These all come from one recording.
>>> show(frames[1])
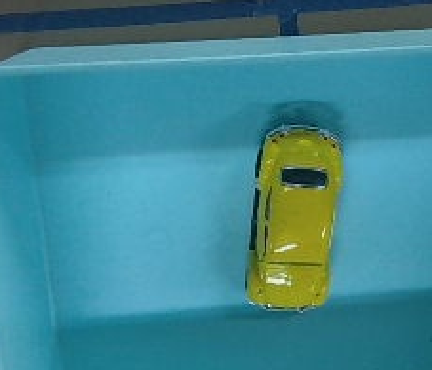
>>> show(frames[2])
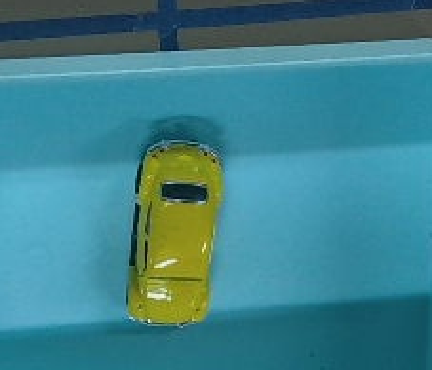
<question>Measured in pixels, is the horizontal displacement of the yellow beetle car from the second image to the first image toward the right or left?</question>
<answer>Right</answer>
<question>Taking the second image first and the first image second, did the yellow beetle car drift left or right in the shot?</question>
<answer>Right</answer>
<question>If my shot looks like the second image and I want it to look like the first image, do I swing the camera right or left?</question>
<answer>Left</answer>
